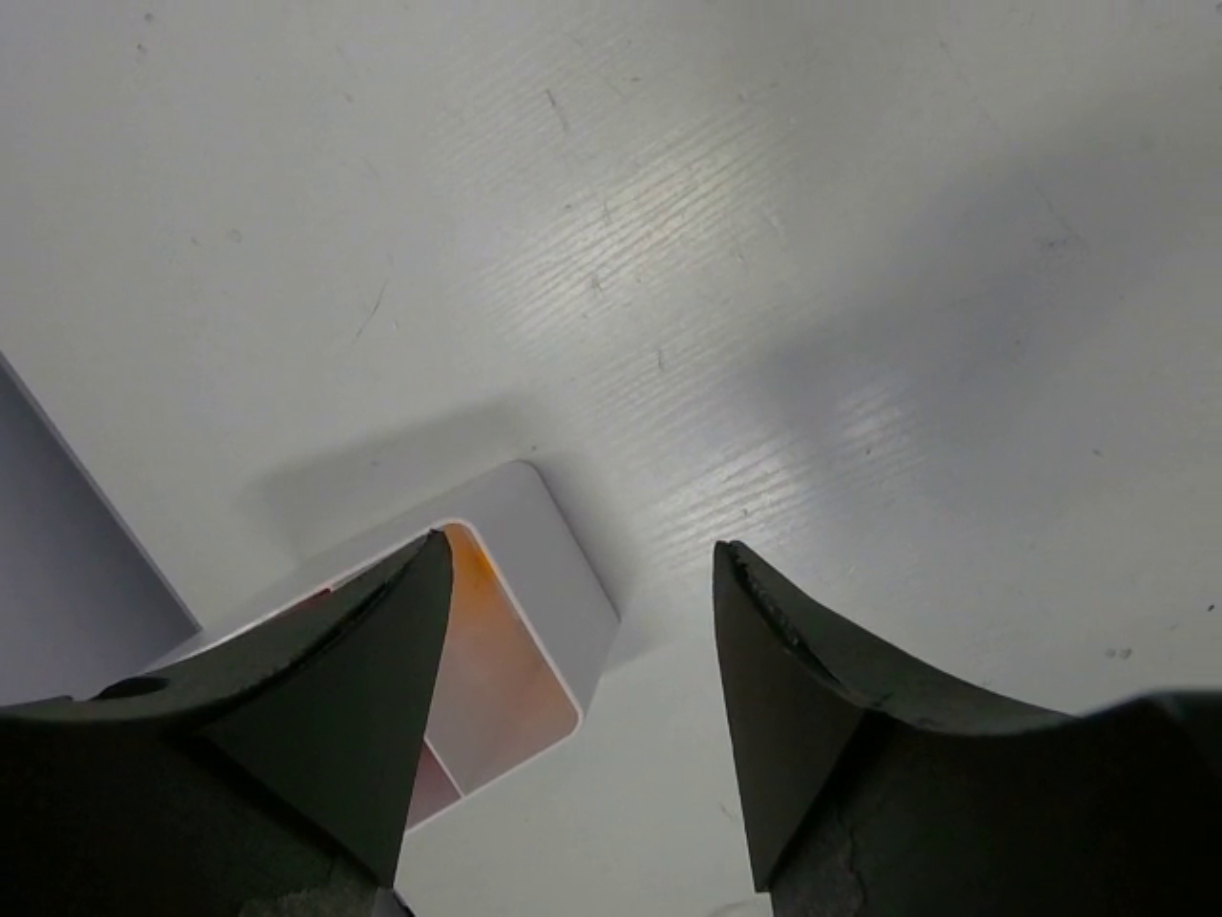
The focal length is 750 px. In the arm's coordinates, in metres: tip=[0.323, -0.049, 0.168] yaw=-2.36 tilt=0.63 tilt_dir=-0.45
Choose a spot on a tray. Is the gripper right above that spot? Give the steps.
Tray: pixel (564, 583)
Spot straight below the gripper: (694, 397)
Error right in the image ≈ -0.045 m
Error up in the image ≈ -0.074 m
Image right, in the arm's axes = (cos(yaw), sin(yaw)) = (cos(-2.36), sin(-2.36)) = (-0.710, -0.704)
Image up, in the arm's axes = (-sin(yaw), cos(yaw)) = (0.704, -0.710)
Move = error right × image right + error up × image up = -0.045 × (-0.710, -0.704) + (-0.074) × (0.704, -0.710) = (-0.020, 0.084) m
Goal = tip + move = (0.323, -0.049) + (-0.020, 0.084) = (0.303, 0.035) m
Distance to move = √((-0.020)² + 0.084²) = 0.086 m
Lined up (within 0.02 m)? 0.086 ≥ 0.02, so no
